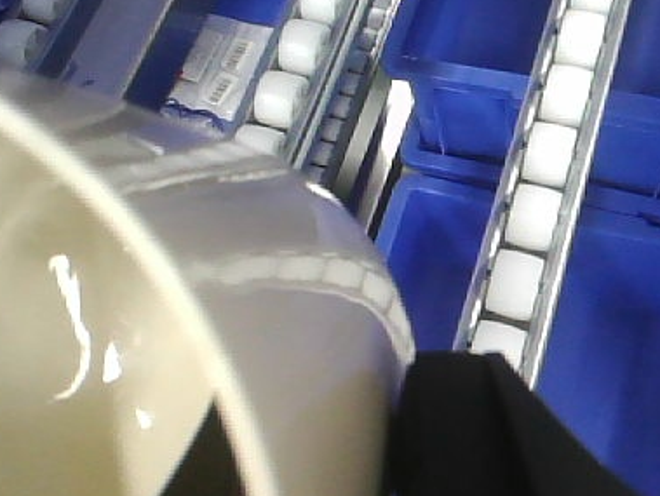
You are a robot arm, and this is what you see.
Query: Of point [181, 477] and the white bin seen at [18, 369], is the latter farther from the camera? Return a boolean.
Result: true
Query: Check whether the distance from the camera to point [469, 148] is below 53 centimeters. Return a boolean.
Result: false
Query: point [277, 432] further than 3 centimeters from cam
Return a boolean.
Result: true
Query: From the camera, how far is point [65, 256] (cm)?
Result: 16.1 centimeters
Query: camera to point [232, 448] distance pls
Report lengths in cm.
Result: 8.6 centimeters
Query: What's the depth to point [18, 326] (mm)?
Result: 161 millimeters
